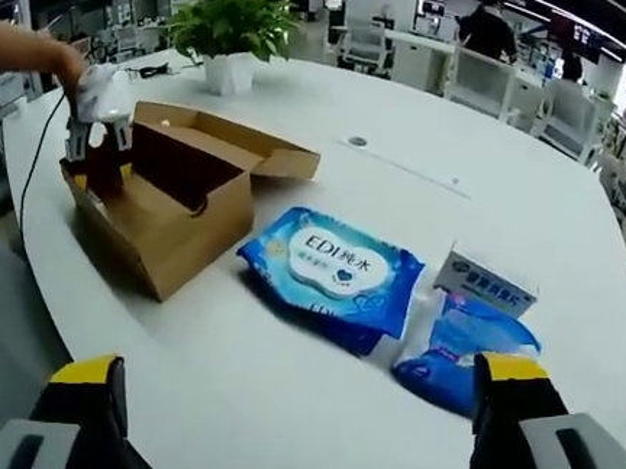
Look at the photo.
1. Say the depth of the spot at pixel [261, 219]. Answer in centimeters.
41.3 cm
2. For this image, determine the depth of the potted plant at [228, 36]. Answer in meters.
0.646 m
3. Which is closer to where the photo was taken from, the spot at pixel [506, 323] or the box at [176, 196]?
the spot at pixel [506, 323]
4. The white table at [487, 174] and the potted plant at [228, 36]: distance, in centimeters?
70.7 cm
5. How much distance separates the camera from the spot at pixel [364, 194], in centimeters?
47.3 cm
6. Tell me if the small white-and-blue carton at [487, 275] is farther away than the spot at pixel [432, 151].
no
